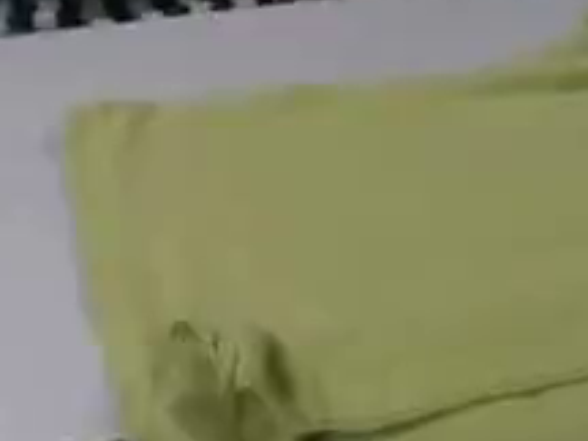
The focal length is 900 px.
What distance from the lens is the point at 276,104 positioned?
17.81 inches

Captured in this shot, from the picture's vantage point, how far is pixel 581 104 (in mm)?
447

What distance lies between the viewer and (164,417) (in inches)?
9.08

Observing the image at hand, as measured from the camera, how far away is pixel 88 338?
0.294 metres

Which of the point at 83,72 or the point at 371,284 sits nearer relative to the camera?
the point at 371,284

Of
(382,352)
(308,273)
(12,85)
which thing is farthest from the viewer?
(12,85)

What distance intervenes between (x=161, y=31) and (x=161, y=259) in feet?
0.900

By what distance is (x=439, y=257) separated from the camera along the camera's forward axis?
0.334 m

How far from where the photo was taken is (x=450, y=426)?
9.98 inches

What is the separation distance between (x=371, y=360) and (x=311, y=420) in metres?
0.035

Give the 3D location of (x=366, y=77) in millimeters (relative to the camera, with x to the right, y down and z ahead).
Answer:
(36, -75, 486)

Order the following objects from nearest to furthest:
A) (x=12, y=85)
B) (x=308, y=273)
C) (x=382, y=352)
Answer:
(x=382, y=352), (x=308, y=273), (x=12, y=85)

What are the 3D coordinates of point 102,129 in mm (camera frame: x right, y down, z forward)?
(-93, -43, 424)

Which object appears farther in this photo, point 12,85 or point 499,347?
point 12,85

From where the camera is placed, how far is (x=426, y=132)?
42.5 cm

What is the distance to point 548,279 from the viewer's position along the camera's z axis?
0.319m

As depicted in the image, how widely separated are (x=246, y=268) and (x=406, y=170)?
0.099m

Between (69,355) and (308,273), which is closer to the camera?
(69,355)

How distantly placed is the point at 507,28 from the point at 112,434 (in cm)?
38.3

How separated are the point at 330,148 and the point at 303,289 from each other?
112 mm

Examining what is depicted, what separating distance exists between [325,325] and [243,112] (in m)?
0.178

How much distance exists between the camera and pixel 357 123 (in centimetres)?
43.2

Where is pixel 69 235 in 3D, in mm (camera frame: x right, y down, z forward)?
(-91, 6, 354)
